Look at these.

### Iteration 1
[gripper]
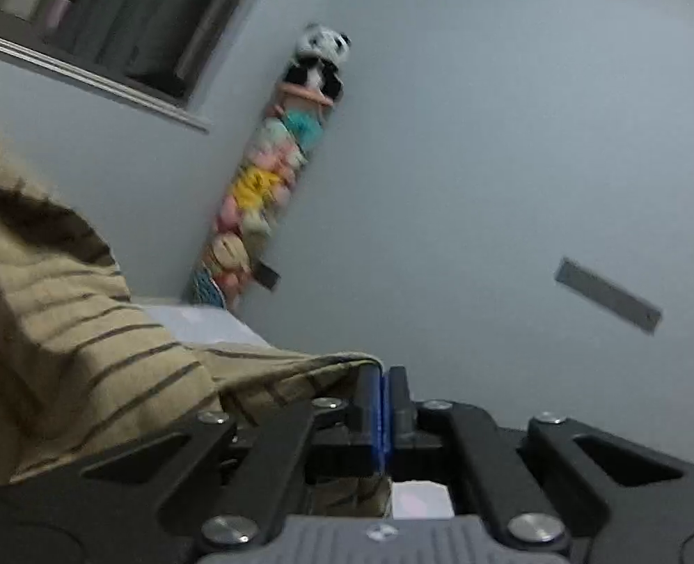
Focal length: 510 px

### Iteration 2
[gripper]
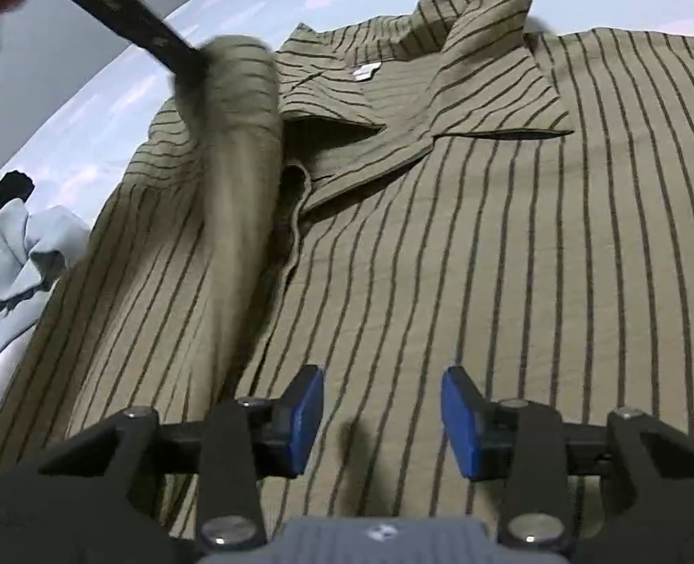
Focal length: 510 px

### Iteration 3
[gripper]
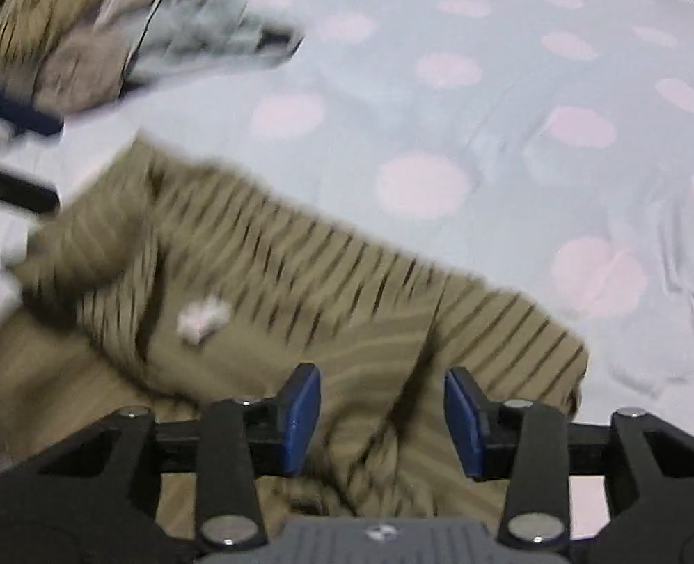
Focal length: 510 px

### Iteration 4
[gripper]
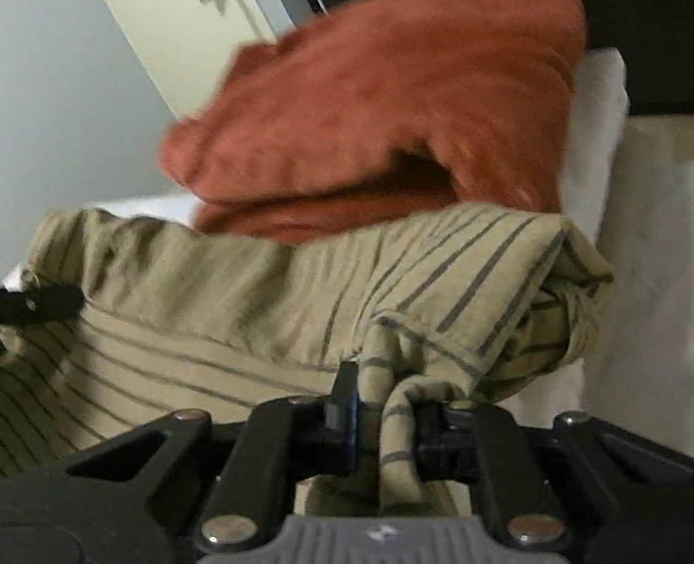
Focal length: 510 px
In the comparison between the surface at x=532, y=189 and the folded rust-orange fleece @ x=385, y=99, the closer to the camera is the surface at x=532, y=189.
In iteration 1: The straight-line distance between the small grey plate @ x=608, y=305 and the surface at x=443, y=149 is 0.9m.
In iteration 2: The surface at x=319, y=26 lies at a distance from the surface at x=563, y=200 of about 0.4m.
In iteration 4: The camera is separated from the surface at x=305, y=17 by 1.5m.
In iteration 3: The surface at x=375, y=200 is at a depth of 0.4m.
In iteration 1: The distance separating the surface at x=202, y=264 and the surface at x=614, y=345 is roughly 1.8m.
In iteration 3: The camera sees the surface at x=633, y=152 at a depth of 0.4m.
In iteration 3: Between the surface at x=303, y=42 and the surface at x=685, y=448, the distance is 0.6m.
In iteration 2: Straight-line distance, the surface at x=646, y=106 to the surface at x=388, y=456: 0.2m.
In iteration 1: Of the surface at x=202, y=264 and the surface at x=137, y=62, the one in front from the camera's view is the surface at x=137, y=62.
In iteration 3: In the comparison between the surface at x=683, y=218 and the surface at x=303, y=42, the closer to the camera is the surface at x=683, y=218.
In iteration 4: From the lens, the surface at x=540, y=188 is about 0.2m away.
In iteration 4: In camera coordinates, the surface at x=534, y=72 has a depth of 0.2m.
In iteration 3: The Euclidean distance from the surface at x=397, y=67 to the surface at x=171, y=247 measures 0.3m.
